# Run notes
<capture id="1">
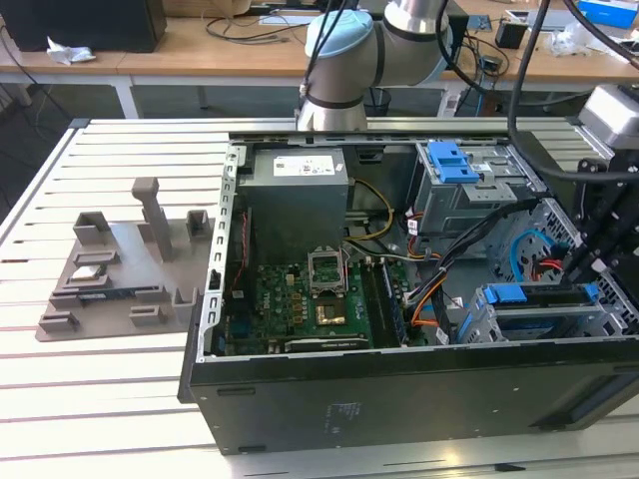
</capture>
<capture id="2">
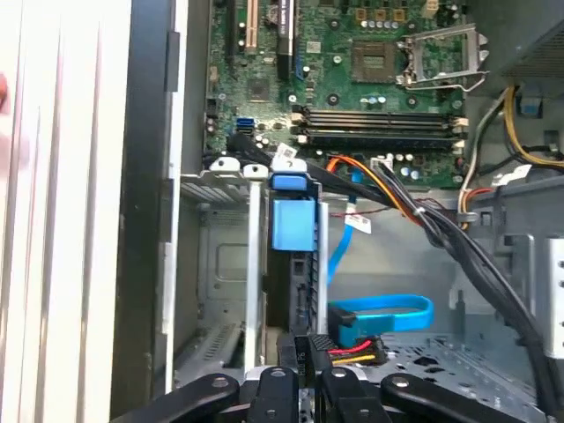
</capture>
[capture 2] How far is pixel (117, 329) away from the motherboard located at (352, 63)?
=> approx. 30.0 cm
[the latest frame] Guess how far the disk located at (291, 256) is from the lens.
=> approx. 18.6 cm
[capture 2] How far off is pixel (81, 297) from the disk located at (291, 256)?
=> approx. 25.6 cm
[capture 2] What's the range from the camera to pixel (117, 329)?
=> approx. 16.3 cm
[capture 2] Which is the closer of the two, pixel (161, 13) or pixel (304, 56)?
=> pixel (161, 13)
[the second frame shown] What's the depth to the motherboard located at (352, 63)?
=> approx. 33.3 cm
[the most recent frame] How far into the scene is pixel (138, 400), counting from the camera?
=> approx. 16.2 cm
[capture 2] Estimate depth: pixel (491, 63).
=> approx. 30.2 cm
